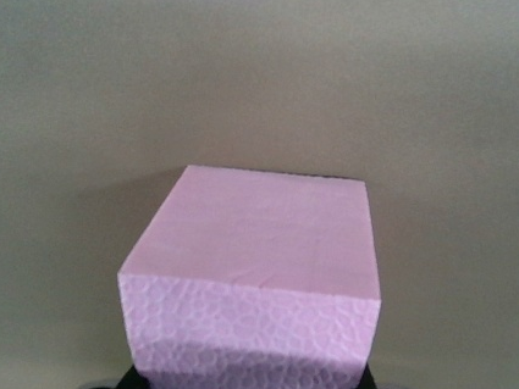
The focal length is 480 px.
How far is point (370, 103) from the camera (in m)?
0.145
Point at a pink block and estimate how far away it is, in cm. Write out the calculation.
Pixel: (250, 285)
Endpoints: (122, 301), (375, 324)
Apparent size = √((375 − 122)² + (324 − 301)²) = 254 px
True size ≈ 5.9 cm
Depth = focal length × true size ÷ apparent size = 480 × 5.9 ÷ 254 = 11.1 cm
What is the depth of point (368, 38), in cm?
13.7
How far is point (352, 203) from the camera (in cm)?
14.0
